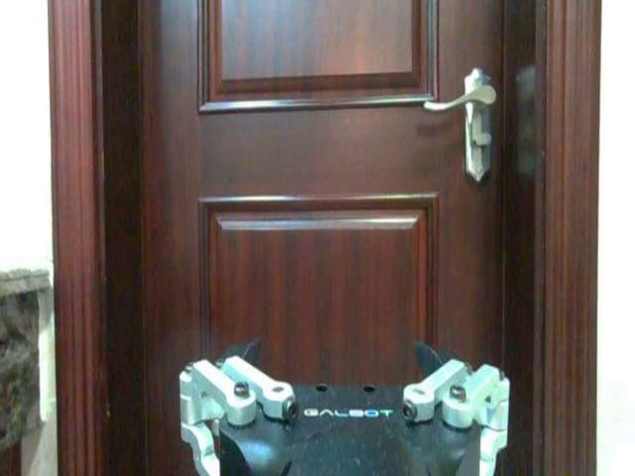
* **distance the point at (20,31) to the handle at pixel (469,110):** 77.3 cm.
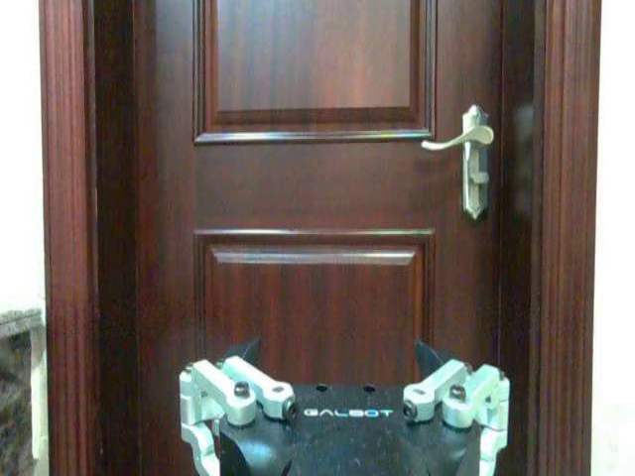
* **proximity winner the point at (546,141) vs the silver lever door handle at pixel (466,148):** The point at (546,141).
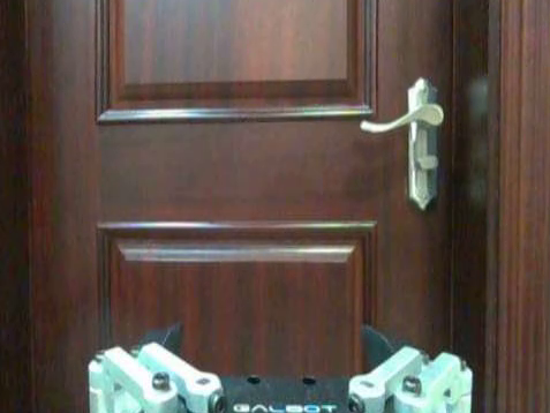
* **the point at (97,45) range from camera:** 57.6 cm.
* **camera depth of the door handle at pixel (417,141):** 56.4 cm.
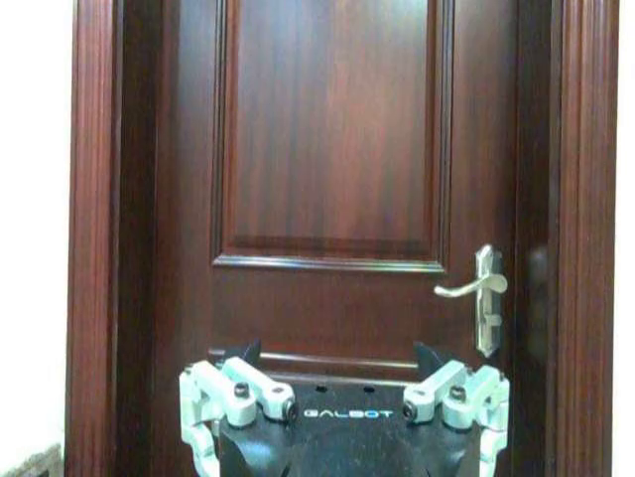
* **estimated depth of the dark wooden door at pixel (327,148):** 59.1 cm.
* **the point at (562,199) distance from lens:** 45.9 cm.
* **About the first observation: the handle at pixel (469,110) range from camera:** 55.1 cm.
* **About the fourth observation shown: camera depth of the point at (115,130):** 51.9 cm.
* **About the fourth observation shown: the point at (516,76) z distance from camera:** 55.2 cm.
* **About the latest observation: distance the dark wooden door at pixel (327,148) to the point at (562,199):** 36.9 cm.
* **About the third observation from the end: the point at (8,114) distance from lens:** 53.7 cm.
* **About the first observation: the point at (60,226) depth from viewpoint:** 49.4 cm.
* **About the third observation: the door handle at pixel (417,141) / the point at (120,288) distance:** 48.7 cm.
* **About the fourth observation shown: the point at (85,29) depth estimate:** 51.0 cm.
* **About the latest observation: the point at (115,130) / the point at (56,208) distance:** 16.3 cm.
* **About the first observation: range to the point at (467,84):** 55.9 cm.
